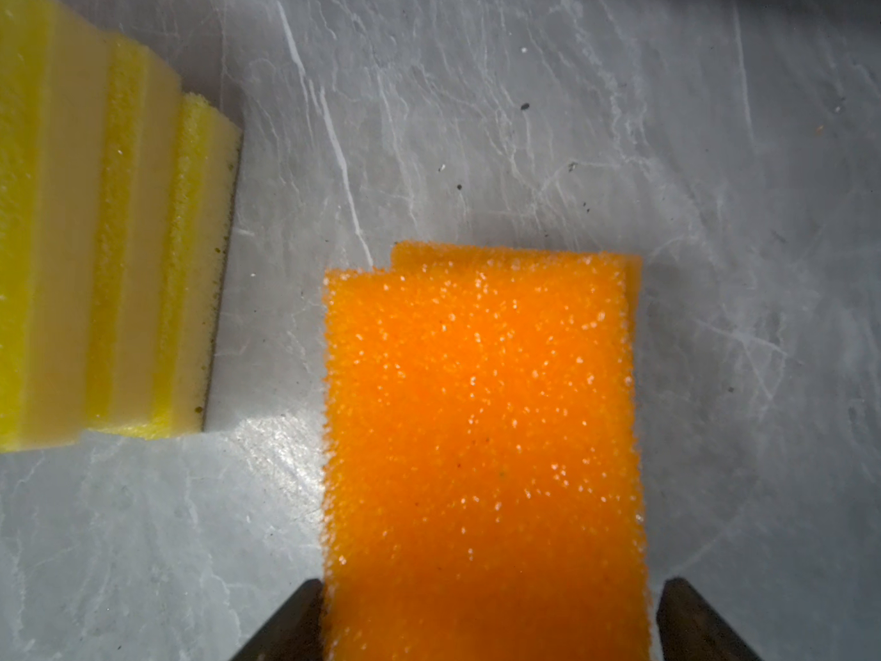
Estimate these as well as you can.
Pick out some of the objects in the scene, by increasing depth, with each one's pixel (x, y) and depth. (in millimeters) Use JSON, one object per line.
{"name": "yellow sponge", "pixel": [144, 95], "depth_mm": 139}
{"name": "yellow sponge", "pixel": [208, 144], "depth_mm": 158}

